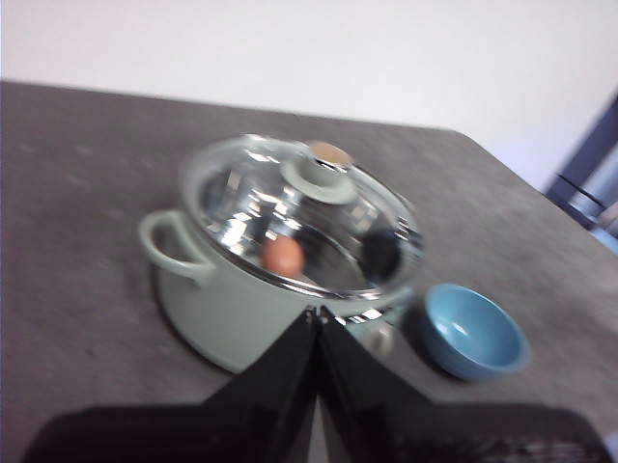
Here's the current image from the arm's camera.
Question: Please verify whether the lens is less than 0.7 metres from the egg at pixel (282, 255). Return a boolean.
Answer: true

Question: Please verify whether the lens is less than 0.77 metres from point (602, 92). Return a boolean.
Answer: false

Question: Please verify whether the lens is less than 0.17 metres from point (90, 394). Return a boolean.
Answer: false

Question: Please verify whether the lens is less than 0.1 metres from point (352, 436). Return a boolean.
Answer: true

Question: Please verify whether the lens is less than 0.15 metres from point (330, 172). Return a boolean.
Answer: false

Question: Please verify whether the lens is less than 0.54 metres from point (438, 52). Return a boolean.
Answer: false

